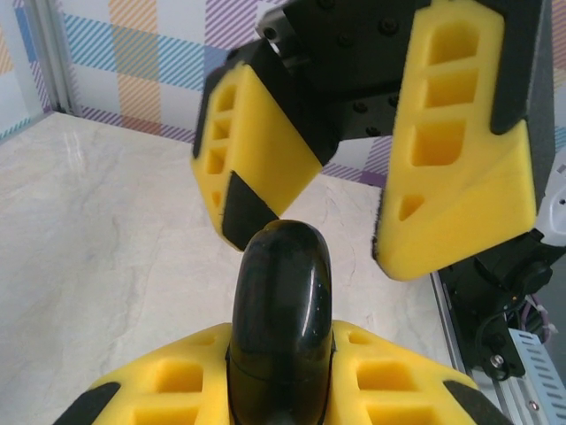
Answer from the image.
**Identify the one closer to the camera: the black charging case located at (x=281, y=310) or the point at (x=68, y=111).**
The black charging case located at (x=281, y=310) is closest.

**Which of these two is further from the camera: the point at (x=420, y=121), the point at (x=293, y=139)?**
The more distant is the point at (x=293, y=139).

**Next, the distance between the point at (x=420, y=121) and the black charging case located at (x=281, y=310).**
Roughly 5.1cm.

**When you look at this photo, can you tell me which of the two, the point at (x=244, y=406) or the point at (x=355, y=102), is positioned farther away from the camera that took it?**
That's the point at (x=355, y=102).

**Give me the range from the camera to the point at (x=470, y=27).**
The camera is 7.6cm from the point at (x=470, y=27).

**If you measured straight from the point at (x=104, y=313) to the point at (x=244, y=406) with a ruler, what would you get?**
Around 36.4cm, point to point.

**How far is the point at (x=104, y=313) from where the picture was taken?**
I'd estimate 37.2cm.

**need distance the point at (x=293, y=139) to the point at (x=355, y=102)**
~3.0cm

